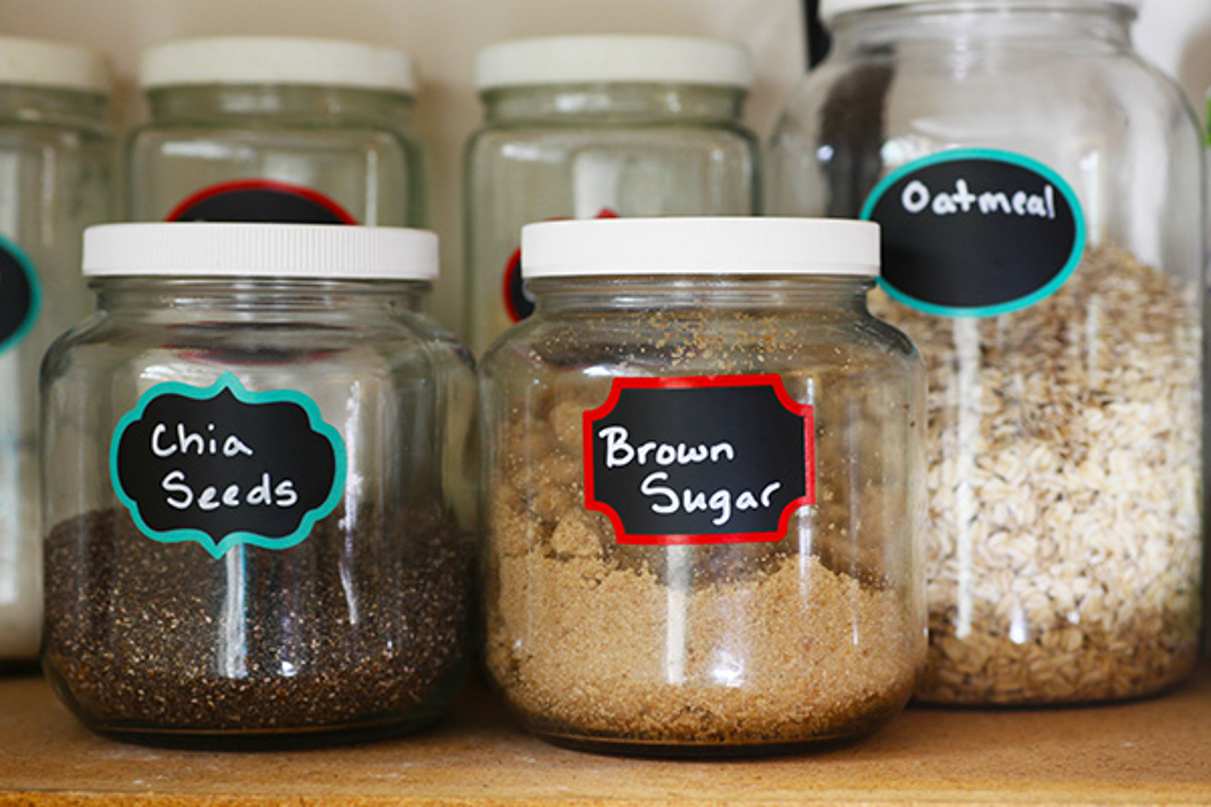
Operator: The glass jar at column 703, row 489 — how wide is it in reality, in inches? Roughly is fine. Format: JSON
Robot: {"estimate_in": 5}
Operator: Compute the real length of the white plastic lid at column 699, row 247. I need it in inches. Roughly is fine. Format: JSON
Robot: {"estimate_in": 4}
